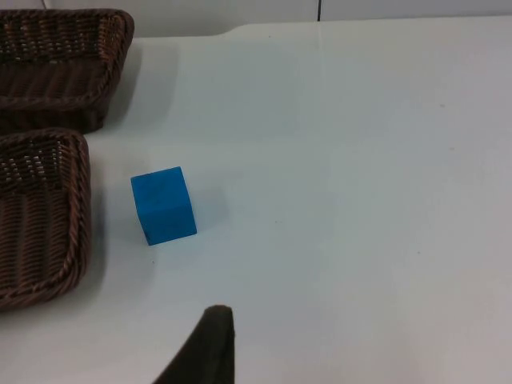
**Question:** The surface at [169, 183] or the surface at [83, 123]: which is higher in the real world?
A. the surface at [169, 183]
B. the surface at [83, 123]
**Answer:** A.

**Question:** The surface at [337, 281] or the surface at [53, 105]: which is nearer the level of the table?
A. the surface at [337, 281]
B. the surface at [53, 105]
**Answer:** A.

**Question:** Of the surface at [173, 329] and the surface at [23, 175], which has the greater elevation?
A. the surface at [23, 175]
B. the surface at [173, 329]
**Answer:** A.

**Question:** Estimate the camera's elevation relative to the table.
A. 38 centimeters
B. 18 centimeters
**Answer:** A.

